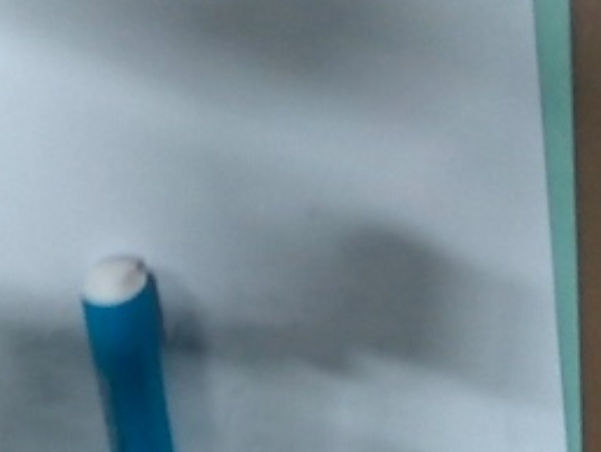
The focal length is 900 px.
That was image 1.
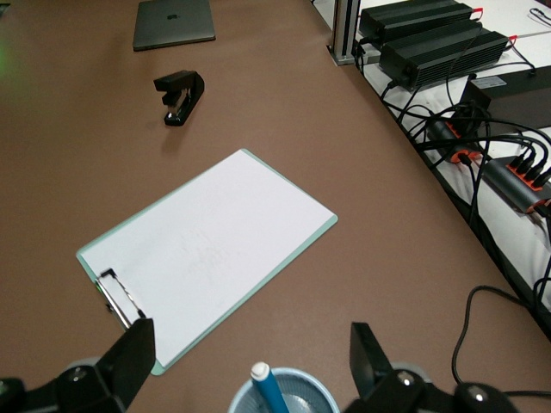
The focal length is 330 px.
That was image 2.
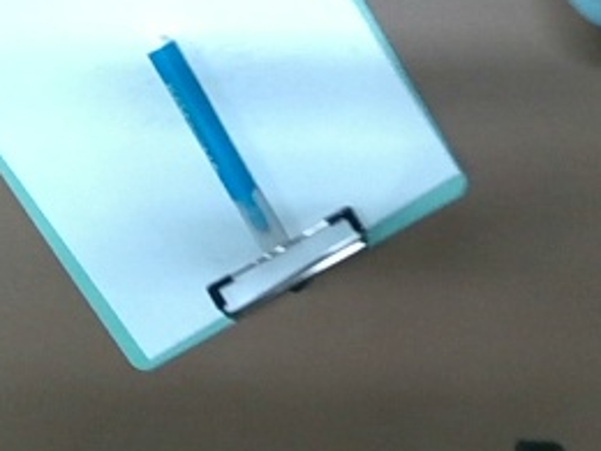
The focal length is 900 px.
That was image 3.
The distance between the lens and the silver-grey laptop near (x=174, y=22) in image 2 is 91.8 cm.
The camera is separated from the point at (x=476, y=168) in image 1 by 20.2 cm.
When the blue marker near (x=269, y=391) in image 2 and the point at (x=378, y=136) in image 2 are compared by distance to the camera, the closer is the blue marker near (x=269, y=391) in image 2.
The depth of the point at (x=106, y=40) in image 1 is 19.1 cm.
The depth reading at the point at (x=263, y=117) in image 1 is 19.7 cm.
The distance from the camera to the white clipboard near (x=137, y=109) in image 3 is 49.1 cm.
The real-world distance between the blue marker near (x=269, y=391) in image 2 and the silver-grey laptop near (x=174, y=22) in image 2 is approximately 97.4 cm.
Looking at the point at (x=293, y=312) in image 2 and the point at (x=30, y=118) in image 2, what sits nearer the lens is the point at (x=293, y=312) in image 2.
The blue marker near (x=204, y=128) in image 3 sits 47.9 cm from the camera.
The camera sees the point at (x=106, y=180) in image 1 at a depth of 20.3 cm.
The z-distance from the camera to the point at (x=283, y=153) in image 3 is 49.6 cm.
